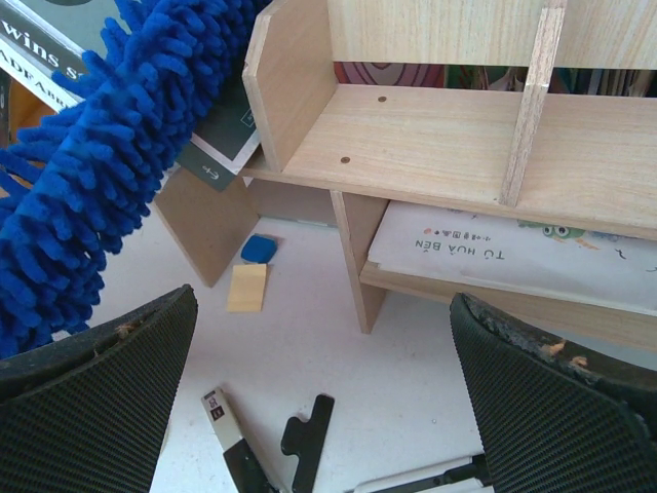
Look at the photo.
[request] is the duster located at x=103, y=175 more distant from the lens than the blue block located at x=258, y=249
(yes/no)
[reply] No
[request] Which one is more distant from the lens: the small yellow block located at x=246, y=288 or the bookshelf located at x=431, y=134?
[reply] The small yellow block
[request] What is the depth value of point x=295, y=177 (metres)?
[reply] ~0.341 m
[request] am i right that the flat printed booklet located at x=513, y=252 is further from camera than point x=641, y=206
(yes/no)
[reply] Yes
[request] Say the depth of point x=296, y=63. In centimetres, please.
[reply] ~32.7 cm
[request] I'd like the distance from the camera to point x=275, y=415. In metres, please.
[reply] ~0.462 m
